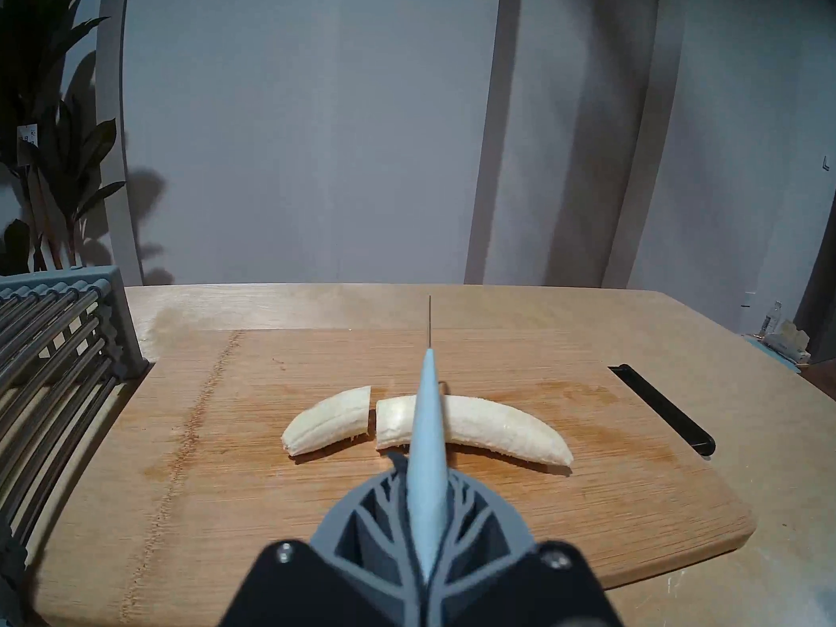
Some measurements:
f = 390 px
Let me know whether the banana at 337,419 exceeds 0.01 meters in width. yes
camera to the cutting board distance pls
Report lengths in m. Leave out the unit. 0.187
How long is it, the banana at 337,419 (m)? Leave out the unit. 0.050
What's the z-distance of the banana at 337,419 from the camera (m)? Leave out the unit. 0.215
